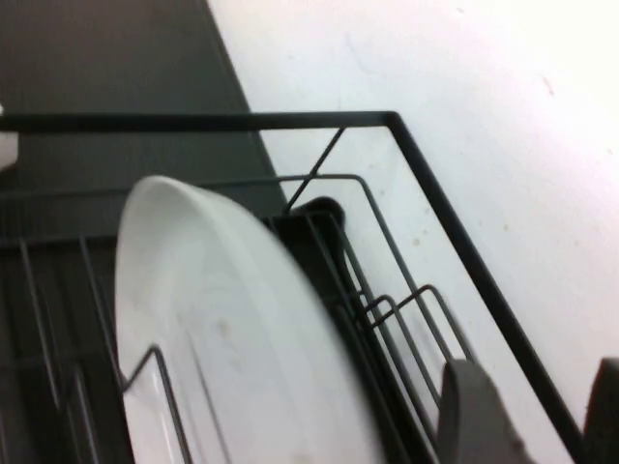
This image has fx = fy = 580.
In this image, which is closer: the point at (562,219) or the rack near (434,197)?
the point at (562,219)
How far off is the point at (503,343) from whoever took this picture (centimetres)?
32 centimetres
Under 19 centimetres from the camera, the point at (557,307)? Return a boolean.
false
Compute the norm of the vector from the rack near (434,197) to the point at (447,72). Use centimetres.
7 centimetres
